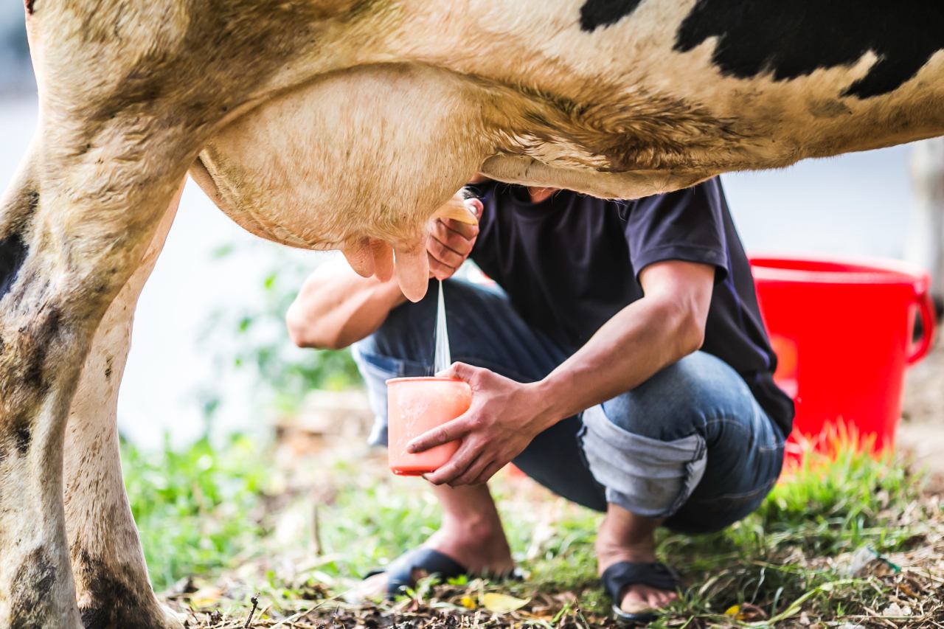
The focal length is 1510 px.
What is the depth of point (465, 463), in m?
1.737
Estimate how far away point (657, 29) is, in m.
1.543
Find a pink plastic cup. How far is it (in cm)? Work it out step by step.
Location: (421, 419)
Opposite edges: (401, 475), (438, 377)
Apparent size = sqrt((438 - 401)^2 + (475 - 377)^2) = 105 px
Actual size: about 12.1 cm
Distance = focal length * actual size / apparent size = 1510 * 12.1 / 105 = 174.0 cm
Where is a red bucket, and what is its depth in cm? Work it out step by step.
Location: (843, 343)
Opposite edges: (835, 259), (860, 445)
Apparent size = sqrt((860 - 835)^2 + (445 - 259)^2) = 188 px
Actual size: about 31.8 cm
Distance = focal length * actual size / apparent size = 1510 * 31.8 / 188 = 255.4 cm
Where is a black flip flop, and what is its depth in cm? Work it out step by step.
Location: (430, 567)
Opposite edges: (366, 576), (516, 568)
Apparent size = sqrt((516 - 366)^2 + (576 - 568)^2) = 150 px
Actual size: about 21.3 cm
Distance = focal length * actual size / apparent size = 1510 * 21.3 / 150 = 214.4 cm
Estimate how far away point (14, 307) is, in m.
1.553
